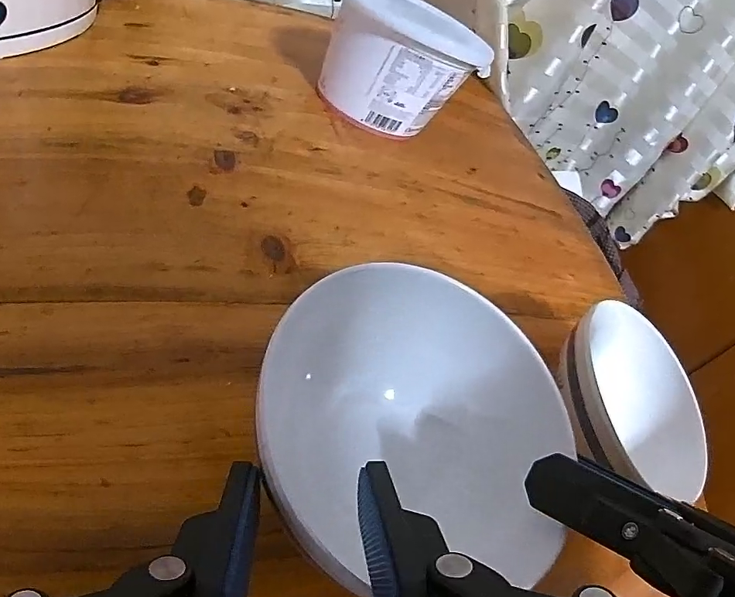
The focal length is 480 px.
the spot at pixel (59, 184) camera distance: 187 mm
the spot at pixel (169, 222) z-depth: 203 mm
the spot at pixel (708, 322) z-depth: 797 mm
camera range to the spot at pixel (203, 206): 218 mm
